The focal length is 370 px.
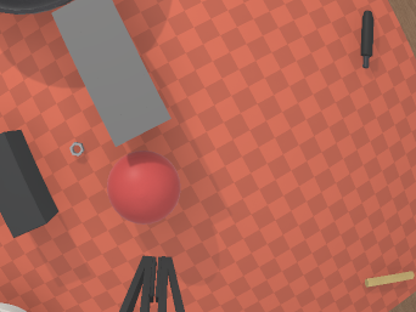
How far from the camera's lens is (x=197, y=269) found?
29.2 cm

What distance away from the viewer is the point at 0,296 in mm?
276

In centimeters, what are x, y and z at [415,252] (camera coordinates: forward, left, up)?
(31.8, -20.7, -9.9)

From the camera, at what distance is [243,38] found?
27.4cm

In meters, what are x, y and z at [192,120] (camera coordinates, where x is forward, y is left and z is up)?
(0.278, 0.012, 0.027)

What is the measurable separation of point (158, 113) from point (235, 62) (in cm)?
8.8

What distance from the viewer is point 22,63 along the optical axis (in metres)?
0.257

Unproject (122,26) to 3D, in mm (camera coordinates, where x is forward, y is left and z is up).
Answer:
(213, 53, 80)

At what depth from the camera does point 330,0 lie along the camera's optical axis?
0.914 feet

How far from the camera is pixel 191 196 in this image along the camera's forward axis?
0.933 feet

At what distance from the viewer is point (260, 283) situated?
0.301m

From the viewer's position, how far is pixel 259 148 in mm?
286

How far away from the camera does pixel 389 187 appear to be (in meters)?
0.305
